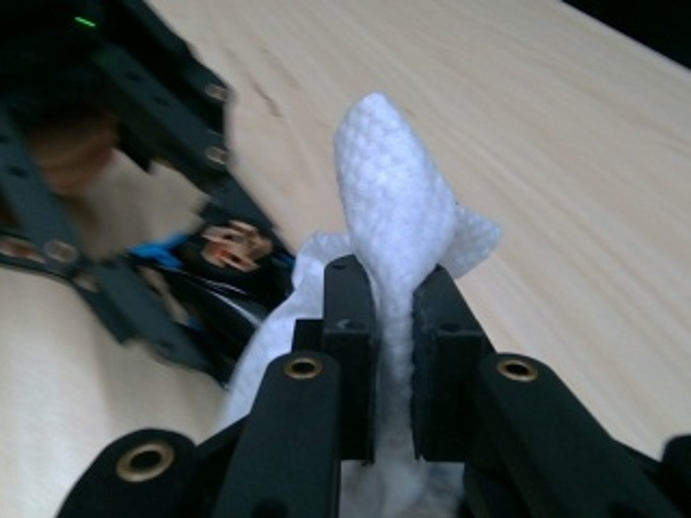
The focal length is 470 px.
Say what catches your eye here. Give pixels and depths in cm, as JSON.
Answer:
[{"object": "white textured wipe", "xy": [396, 221], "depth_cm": 9.1}]

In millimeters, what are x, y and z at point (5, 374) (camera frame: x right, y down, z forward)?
(-124, 42, 167)

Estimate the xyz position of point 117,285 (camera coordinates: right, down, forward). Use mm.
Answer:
(-60, 7, 121)

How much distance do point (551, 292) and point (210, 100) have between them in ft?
0.550

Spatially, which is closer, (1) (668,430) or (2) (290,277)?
(2) (290,277)

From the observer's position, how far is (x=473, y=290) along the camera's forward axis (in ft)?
0.701

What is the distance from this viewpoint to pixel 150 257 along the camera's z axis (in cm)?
12.8

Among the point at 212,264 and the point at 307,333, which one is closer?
the point at 307,333

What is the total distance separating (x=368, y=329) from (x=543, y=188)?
226 mm

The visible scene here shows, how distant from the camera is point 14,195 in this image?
4.57 inches

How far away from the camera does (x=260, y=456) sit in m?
0.053

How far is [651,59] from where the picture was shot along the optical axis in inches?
15.65

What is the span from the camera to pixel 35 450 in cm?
15.1

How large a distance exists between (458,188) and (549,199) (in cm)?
5.1

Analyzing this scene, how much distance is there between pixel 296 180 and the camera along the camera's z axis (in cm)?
25.2

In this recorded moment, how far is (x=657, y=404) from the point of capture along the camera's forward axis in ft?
0.607

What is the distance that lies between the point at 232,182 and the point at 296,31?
0.273 metres

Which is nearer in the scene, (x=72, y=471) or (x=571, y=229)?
(x=72, y=471)
